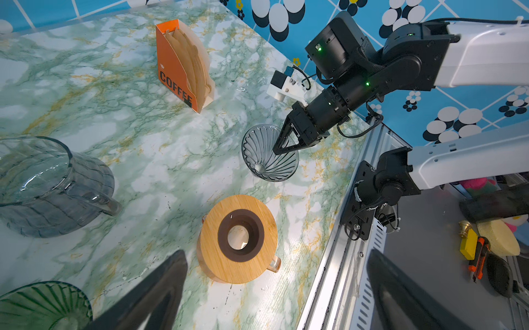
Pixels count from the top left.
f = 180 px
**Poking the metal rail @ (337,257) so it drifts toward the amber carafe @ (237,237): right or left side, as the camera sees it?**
right

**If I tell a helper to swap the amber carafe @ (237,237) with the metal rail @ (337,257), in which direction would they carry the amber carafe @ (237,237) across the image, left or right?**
right

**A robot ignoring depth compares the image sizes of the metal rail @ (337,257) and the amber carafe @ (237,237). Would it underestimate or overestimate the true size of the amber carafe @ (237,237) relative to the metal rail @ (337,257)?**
overestimate

